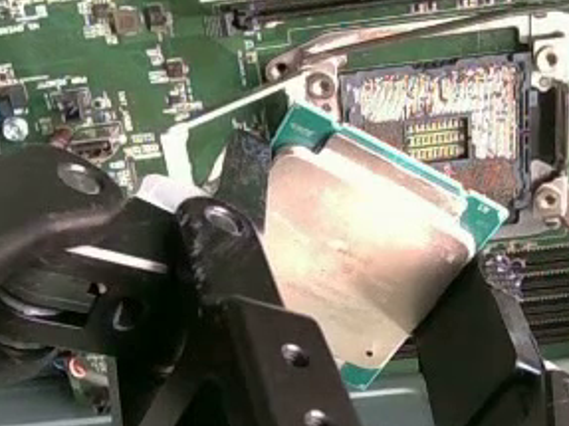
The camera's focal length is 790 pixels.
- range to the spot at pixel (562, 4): 9 inches.
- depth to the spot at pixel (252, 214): 5 inches.
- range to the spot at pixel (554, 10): 9 inches.
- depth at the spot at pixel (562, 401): 4 inches.
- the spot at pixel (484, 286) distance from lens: 5 inches.
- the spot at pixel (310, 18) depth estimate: 9 inches.
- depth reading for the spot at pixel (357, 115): 10 inches.
